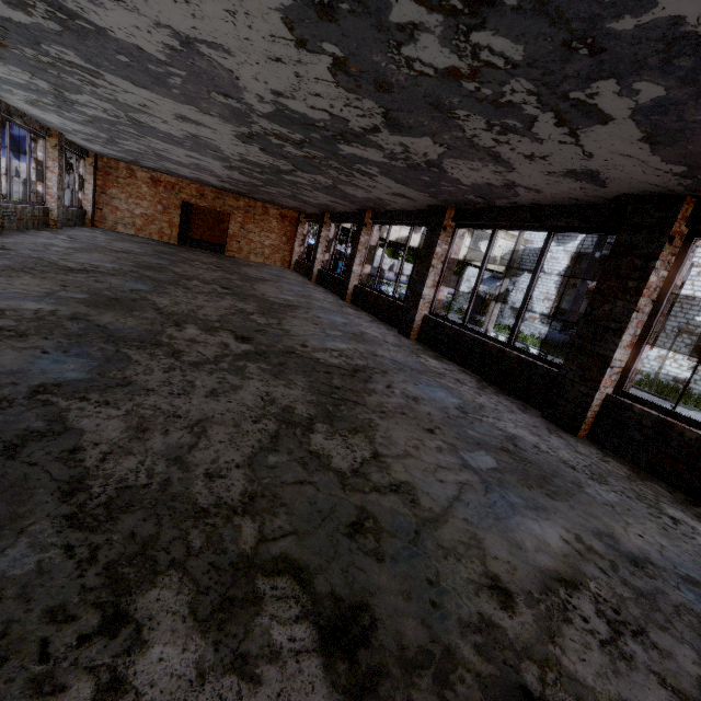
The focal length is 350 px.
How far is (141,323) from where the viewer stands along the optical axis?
503 cm

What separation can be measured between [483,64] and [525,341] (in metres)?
24.9

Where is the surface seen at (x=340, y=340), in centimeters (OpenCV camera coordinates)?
(-21, -21, 696)

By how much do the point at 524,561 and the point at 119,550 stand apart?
240cm

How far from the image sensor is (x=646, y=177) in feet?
12.7

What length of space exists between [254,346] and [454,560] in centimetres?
397

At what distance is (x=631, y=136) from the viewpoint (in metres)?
3.10

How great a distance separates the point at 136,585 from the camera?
5.21 feet

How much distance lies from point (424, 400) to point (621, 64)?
3.67 m

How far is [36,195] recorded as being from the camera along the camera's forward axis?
12.0 meters

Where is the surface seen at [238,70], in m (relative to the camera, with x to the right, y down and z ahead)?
(-1.21, -3.01, 3.77)

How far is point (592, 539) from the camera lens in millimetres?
2732

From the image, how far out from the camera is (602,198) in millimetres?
4898

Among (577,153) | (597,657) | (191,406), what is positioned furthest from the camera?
(577,153)

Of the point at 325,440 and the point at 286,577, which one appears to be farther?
the point at 325,440

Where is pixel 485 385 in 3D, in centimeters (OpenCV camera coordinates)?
(246, 63, 637)

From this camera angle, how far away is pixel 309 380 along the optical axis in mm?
4488

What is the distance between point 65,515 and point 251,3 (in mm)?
3598

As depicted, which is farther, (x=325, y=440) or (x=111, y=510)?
(x=325, y=440)

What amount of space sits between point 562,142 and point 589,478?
350cm

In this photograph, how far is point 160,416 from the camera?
291 centimetres

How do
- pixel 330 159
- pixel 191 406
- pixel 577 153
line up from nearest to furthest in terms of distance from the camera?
pixel 191 406, pixel 577 153, pixel 330 159

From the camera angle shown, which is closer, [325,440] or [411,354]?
[325,440]
